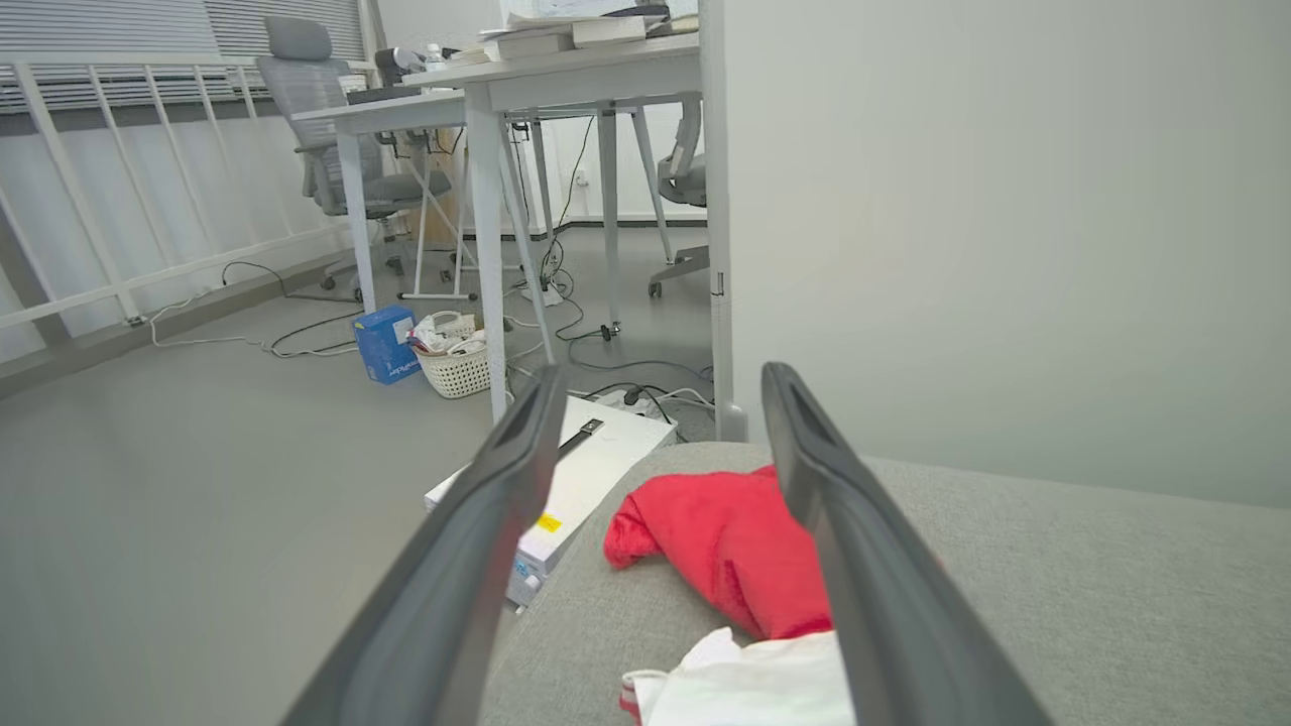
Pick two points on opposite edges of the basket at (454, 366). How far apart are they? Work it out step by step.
Actual size ≈ 14.1 cm
Edges: (451, 348), (460, 397)
Apparent size = sqrt((460 - 451)^2 + (397 - 348)^2) = 50 px
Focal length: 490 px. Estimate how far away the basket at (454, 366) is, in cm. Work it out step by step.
Distance from the camera = focal length * actual size / apparent size = 490 * 14.1 / 50 = 138.2 cm
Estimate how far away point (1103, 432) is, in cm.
54.1
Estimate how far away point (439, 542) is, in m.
0.066
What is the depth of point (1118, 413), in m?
0.527
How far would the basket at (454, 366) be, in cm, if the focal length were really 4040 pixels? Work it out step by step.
Distance from the camera = focal length * actual size / apparent size = 4040 * 14.1 / 50 = 1139.3 cm
